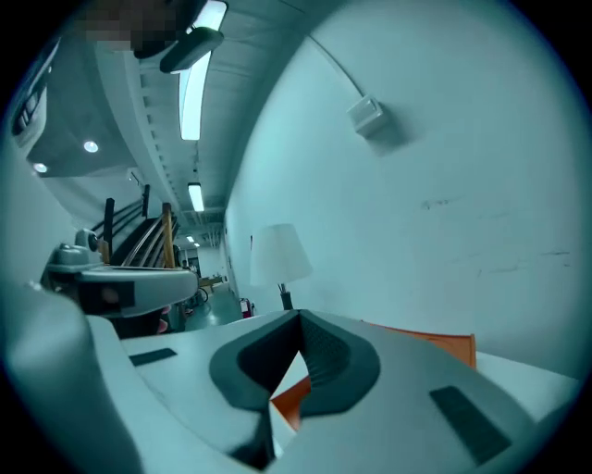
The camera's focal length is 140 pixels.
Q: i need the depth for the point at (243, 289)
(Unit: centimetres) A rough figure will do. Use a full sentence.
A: The distance from the camera to the point at (243, 289) is 219 centimetres.
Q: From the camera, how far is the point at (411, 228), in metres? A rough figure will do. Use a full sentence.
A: In camera coordinates, the point at (411, 228) has a depth of 0.26 metres.
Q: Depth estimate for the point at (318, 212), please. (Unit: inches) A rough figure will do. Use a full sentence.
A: Seen from the camera, the point at (318, 212) lies at a depth of 20 inches.
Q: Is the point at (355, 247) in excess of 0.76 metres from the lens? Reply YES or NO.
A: NO.
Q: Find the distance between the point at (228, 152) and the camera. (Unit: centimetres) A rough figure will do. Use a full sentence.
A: The camera sees the point at (228, 152) at a depth of 176 centimetres.
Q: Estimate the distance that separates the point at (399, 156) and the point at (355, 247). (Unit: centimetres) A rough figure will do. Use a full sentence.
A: The real-world distance between the point at (399, 156) and the point at (355, 247) is approximately 27 centimetres.
